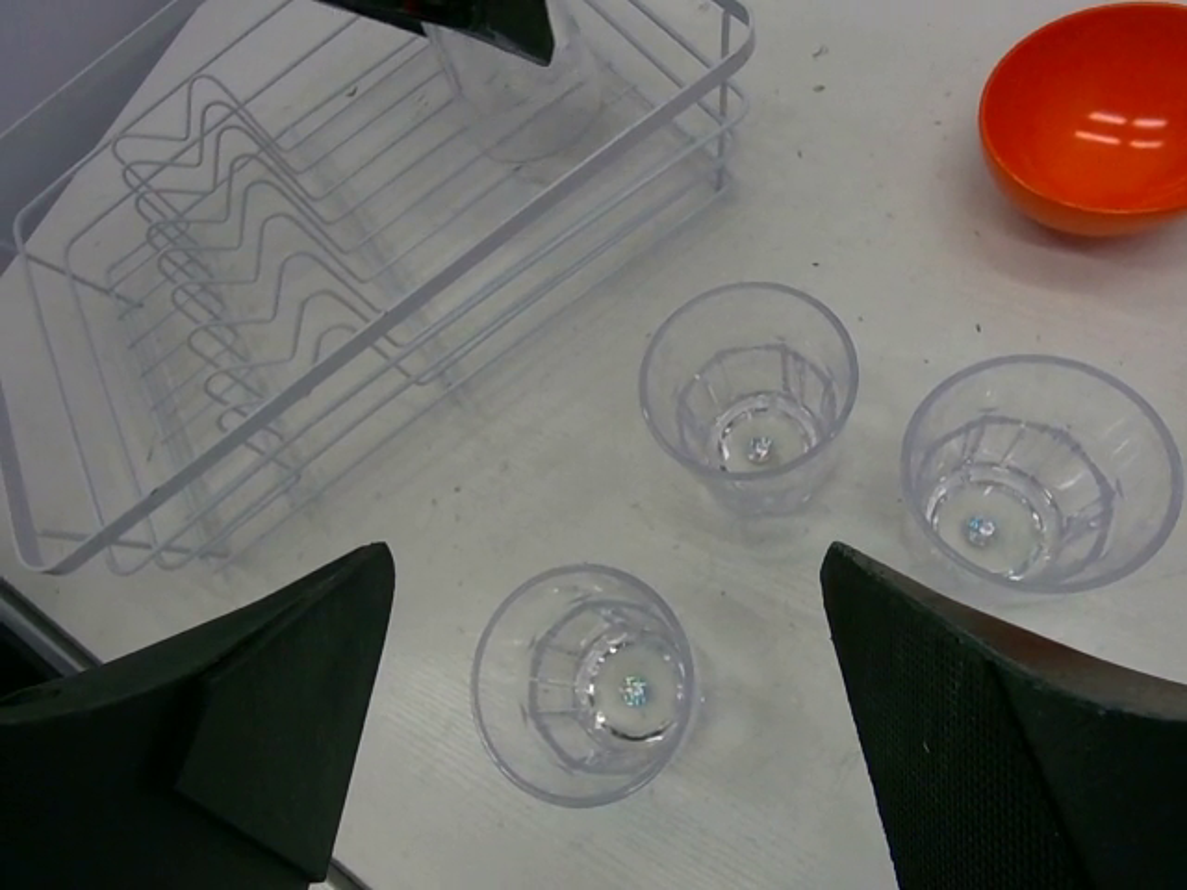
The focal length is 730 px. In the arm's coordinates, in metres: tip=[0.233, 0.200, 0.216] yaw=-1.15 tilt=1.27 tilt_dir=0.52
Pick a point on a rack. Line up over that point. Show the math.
Rack: at (290, 254)
Where the gripper would land: (736, 655)
Gap right in the image ≈ -0.284 m
Gap up in the image ≈ 0.271 m
Image right, in the arm's axes = (cos(yaw), sin(yaw)) = (cos(-1.15), sin(-1.15)) = (0.408, -0.913)
Image up, in the arm's axes = (-sin(yaw), cos(yaw)) = (0.913, 0.408)
Move = gap right × image right + gap up × image up = -0.284 × (0.408, -0.913) + 0.271 × (0.913, 0.408) = (0.132, 0.370) m
New position = tip + move = (0.233, 0.200) + (0.132, 0.370) = (0.365, 0.570) m
Length of the move = √(0.132² + 0.370²) = 0.393 m
Lined up already (within 0.02 m)? 0.393 ≥ 0.02, so no
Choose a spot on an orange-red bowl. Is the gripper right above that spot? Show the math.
Orange-red bowl: at (1085, 101)
Where the gripper would land: (736, 655)
Gap right in the image ≈ 0.183 m
Gap up in the image ≈ 0.241 m
Image right, in the arm's axes = (cos(yaw), sin(yaw)) = (cos(-1.15), sin(-1.15)) = (0.408, -0.913)
Image up, in the arm's axes = (-sin(yaw), cos(yaw)) = (0.913, 0.408)
Move = gap right × image right + gap up × image up = 0.183 × (0.408, -0.913) + 0.241 × (0.913, 0.408) = (0.295, -0.069) m
New position = tip + move = (0.233, 0.200) + (0.295, -0.069) = (0.528, 0.131) m
Length of the move = √(0.295² + (-0.069)²) = 0.303 m
Lined up (within 0.02 m)? 0.303 ≥ 0.02, so no
